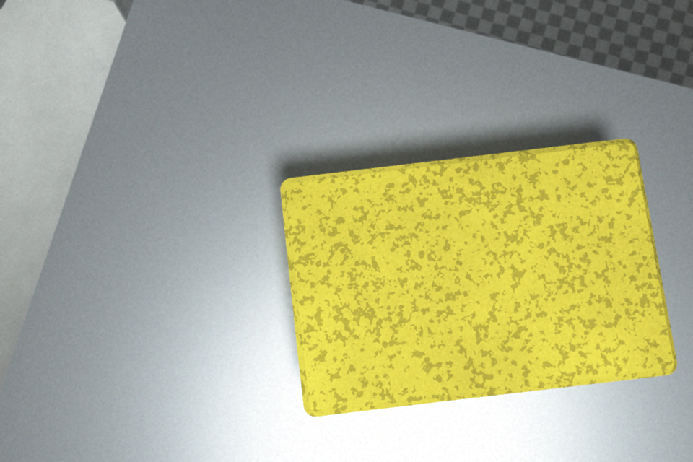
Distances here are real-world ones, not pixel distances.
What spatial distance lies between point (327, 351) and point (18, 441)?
0.382 ft

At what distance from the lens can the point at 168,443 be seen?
0.213 m

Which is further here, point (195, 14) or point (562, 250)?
point (195, 14)

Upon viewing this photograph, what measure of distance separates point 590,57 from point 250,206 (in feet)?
4.723

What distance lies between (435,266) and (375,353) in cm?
3.1

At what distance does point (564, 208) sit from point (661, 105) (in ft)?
0.242

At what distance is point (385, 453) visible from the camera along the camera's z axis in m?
0.211

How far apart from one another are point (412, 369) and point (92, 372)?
0.368ft

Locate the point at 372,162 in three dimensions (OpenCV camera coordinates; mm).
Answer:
(9, -24, 225)

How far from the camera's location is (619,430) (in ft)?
0.693

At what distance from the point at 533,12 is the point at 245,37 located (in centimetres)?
141.3

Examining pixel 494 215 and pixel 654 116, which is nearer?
pixel 494 215

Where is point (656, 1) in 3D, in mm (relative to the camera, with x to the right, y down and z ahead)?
(733, -541, 1484)

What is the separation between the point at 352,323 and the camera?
183 mm

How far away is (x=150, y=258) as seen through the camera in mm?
221

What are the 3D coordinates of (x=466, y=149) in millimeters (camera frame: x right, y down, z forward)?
(43, -29, 225)

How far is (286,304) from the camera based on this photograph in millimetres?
218

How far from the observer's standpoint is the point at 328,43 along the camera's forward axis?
231 millimetres

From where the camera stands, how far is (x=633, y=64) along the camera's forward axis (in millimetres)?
1464

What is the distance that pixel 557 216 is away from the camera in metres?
0.186
